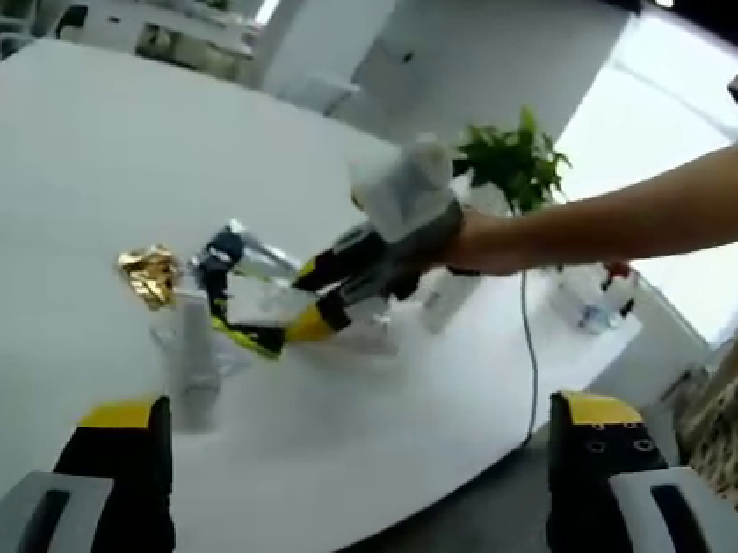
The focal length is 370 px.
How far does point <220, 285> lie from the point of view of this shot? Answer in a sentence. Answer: Point <220, 285> sits 32.9 cm from the camera.
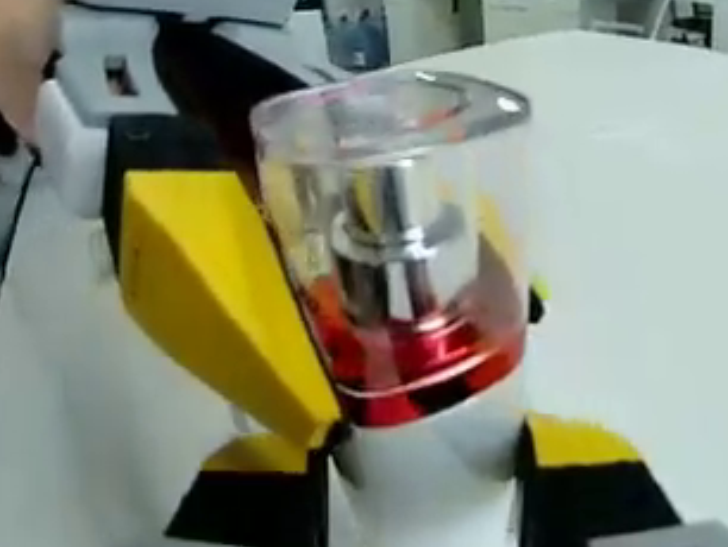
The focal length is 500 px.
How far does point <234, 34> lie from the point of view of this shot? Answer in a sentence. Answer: Point <234, 34> sits 14.6 cm from the camera.
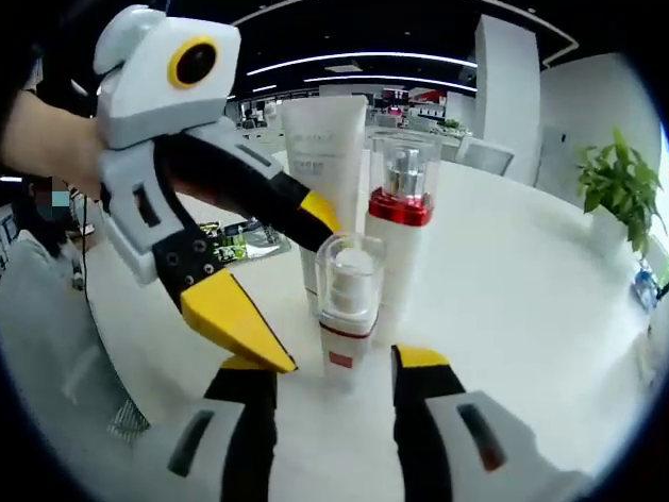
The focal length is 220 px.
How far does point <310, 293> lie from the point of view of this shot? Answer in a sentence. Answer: Point <310, 293> sits 20.1 cm from the camera.
